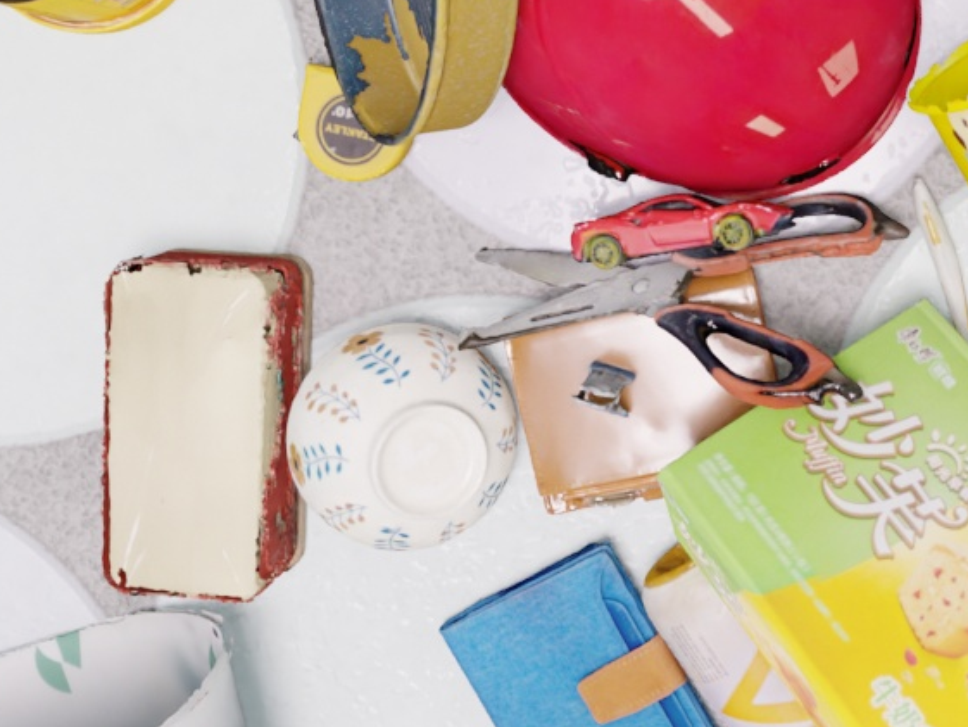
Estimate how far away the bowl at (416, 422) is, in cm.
76.8
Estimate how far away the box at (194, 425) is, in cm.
78.6
